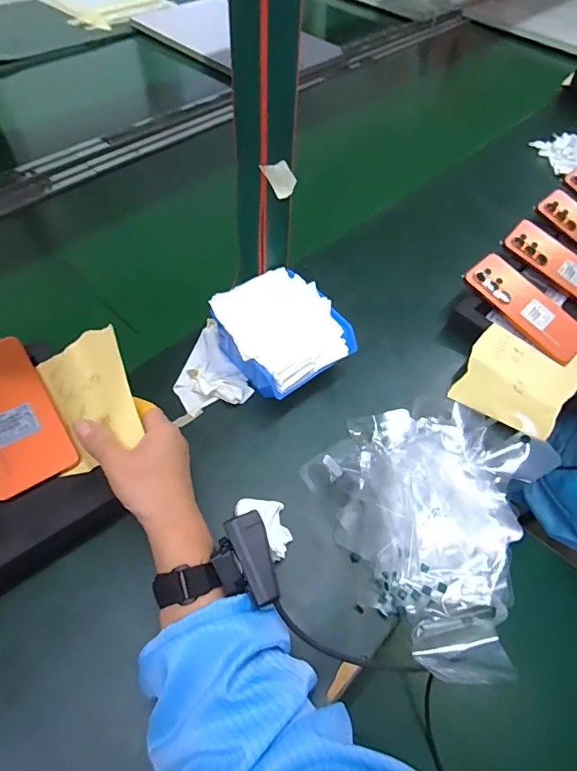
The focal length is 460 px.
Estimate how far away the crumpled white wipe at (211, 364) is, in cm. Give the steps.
Endpoints: (208, 318), (251, 396)
Physical size ≈ 10.7 cm
Size in pixels = √((251 − 208)² + (396 − 318)²) = 89 px
Depth = focal length × physical size ÷ size in pixels = 460 × 10.7 ÷ 89 = 55.3 cm
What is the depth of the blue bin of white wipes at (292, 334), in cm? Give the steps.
Endpoints: (249, 280), (313, 379)
Physical size ≈ 13.9 cm
Size in pixels = √((313 − 249)² + (379 − 280)²) = 118 px
Depth = focal length × physical size ÷ size in pixels = 460 × 13.9 ÷ 118 = 54.2 cm
